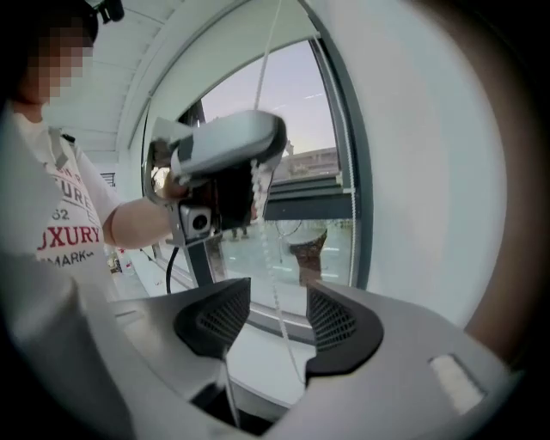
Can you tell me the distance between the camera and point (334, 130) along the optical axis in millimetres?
314

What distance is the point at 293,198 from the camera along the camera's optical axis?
40.5 centimetres

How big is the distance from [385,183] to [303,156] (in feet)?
0.80

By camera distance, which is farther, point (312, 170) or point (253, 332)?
point (253, 332)

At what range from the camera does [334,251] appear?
450 mm

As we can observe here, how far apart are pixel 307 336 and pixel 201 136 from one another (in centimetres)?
75.1

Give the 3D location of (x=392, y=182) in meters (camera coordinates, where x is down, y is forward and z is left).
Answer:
(-0.081, 0.245, -0.269)

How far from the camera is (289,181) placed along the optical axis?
1.325ft

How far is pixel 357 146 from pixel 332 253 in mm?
362

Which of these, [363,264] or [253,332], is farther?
[253,332]

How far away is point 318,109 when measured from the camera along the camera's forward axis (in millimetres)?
322

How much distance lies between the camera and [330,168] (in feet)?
1.16

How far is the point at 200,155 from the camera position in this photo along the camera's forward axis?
0.248 ft

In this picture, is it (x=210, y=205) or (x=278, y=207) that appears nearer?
(x=210, y=205)

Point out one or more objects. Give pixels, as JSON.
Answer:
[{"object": "chain", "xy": [278, 304]}]

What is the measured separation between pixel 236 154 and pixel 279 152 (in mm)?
31

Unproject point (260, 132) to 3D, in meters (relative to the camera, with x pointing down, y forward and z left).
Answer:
(-0.047, 0.064, 0.010)

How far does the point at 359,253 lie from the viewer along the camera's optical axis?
323 mm
